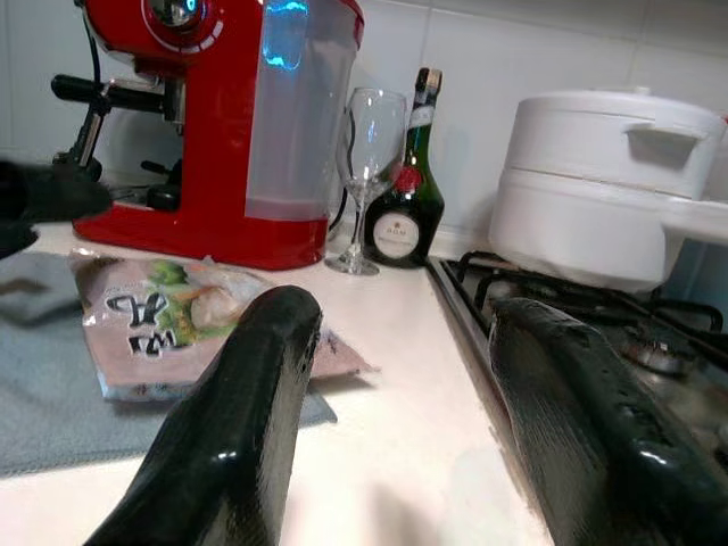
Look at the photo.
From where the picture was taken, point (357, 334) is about 13.7 inches away.
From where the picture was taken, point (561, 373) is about 2.7 inches away.
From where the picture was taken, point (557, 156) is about 17.5 inches away.
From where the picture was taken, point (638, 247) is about 16.9 inches away.
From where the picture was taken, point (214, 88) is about 17.4 inches away.
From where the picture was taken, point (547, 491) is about 3.0 inches away.
